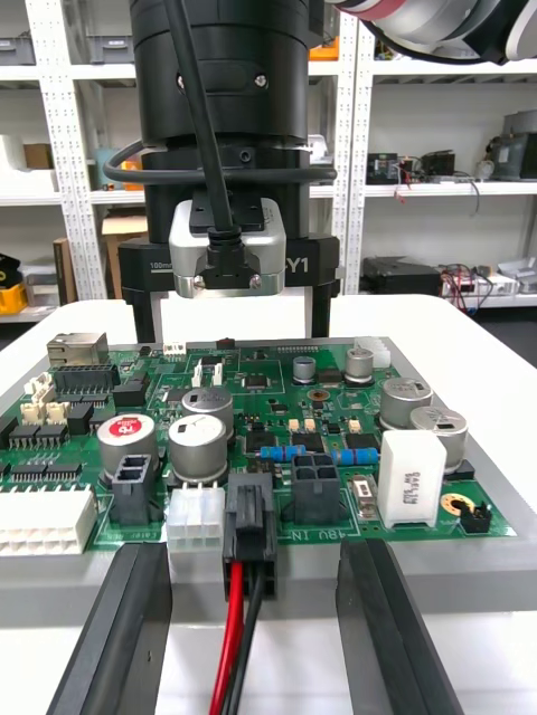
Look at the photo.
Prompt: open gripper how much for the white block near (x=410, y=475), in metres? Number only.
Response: 0.017

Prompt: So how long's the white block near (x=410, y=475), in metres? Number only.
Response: 0.027

